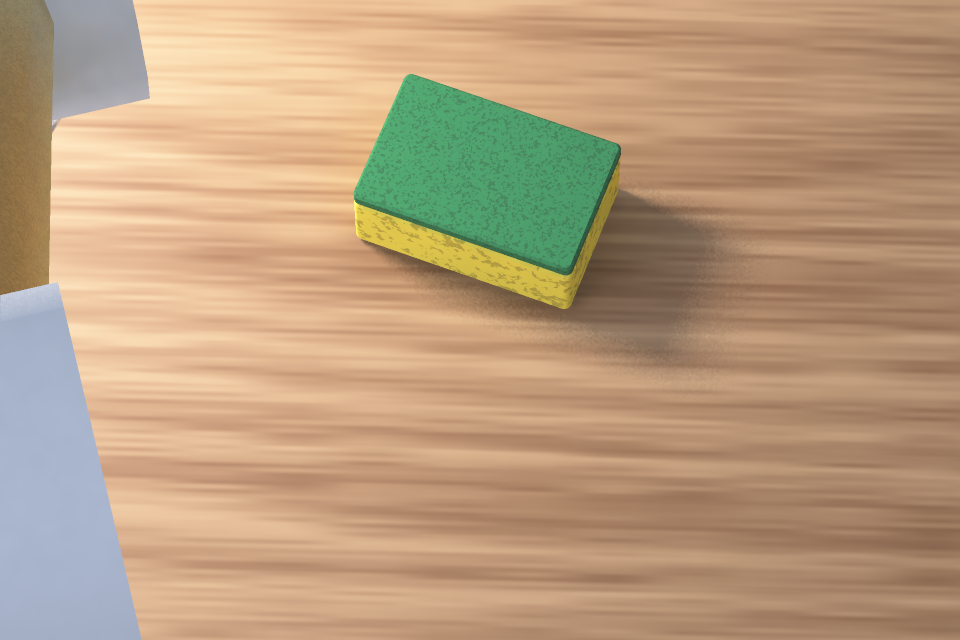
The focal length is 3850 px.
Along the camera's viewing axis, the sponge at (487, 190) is 1.44 m out.
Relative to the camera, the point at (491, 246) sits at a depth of 1.44 m.
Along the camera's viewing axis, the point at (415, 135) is 1.45 m out.
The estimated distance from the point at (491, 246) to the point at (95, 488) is 0.71 m.
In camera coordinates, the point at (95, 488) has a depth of 0.73 m.
